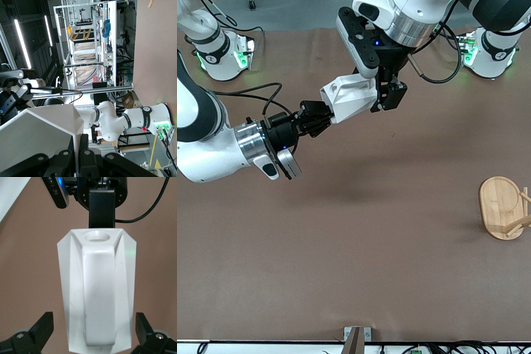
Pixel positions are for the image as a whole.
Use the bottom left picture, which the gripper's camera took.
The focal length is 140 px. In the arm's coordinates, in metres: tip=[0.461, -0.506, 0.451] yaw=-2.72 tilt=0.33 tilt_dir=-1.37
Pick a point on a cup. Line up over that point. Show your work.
Cup: pixel (98, 287)
Spot straight below the gripper: (94, 321)
Offset right in the image ≈ 0.003 m
Offset up in the image ≈ 0.033 m
Image right, in the arm's axes = (cos(yaw), sin(yaw)) = (cos(-2.72), sin(-2.72)) = (-0.912, -0.409)
Image up, in the arm's axes = (-sin(yaw), cos(yaw)) = (0.409, -0.912)
Move = offset right × image right + offset up × image up = 0.003 × (-0.912, -0.409) + 0.033 × (0.409, -0.912) = (0.011, -0.031) m
Target = tip + move = (0.461, -0.506) + (0.011, -0.031) = (0.472, -0.537) m
Distance to move = √(0.011² + (-0.031)²) = 0.033 m
Lined up already (within 0.02 m)? 0.033 ≥ 0.02, so no
